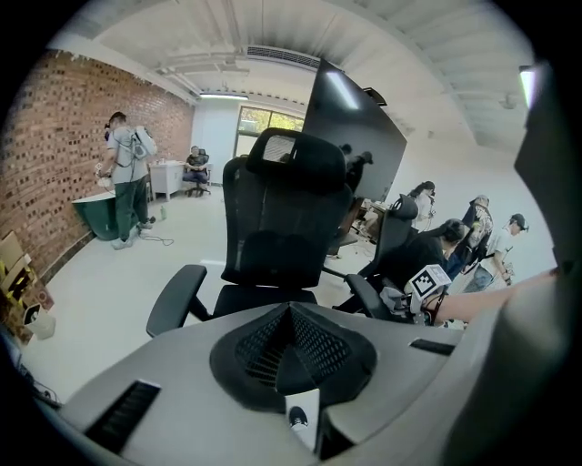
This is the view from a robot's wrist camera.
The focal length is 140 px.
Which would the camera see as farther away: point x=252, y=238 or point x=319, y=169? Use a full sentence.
From the camera's viewpoint, the farther of point x=252, y=238 and point x=319, y=169 is point x=252, y=238.

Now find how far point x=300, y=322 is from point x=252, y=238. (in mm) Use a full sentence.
The actual distance between point x=252, y=238 and point x=300, y=322 is close to 466 mm.

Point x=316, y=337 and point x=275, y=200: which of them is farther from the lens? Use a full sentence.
Between point x=316, y=337 and point x=275, y=200, the more distant from the lens is point x=275, y=200.

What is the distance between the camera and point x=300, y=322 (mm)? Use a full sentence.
By my estimate, point x=300, y=322 is 85 mm from the camera.

